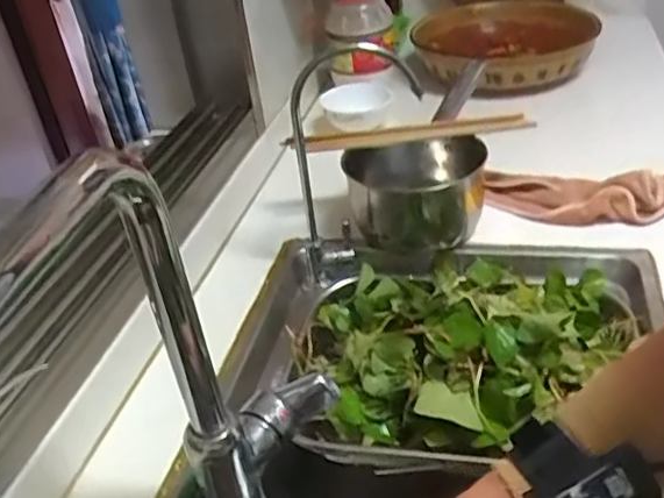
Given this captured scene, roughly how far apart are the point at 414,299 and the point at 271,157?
0.37 metres

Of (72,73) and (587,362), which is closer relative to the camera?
(587,362)

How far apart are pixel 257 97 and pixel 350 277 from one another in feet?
1.28

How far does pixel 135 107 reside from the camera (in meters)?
2.05

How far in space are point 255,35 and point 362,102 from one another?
25.0 cm

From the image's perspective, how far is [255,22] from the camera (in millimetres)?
997

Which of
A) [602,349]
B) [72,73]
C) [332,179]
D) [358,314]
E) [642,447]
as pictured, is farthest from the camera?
[72,73]

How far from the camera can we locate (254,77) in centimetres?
102.3

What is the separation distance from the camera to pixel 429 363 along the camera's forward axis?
0.62m

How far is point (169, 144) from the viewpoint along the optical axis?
83.2cm

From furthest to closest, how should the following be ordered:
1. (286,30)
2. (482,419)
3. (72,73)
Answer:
(72,73) → (286,30) → (482,419)

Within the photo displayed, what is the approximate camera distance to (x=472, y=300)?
62.8 cm

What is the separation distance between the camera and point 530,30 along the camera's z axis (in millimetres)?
1169

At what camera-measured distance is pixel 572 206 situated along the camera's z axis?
76.9 cm

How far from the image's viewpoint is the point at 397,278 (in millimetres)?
758

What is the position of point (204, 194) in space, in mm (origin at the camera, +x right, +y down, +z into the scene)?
(-149, -63, 810)

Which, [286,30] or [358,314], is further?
[286,30]

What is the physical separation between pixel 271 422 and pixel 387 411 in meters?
0.14

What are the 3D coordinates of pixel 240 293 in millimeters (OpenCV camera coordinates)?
(-102, 50, 768)

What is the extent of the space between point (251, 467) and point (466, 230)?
14.79 inches

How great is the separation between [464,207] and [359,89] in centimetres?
47.7

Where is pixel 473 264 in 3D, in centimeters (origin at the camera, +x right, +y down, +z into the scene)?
(15.6, 1.7, 74.8)

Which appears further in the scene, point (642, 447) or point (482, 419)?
point (482, 419)
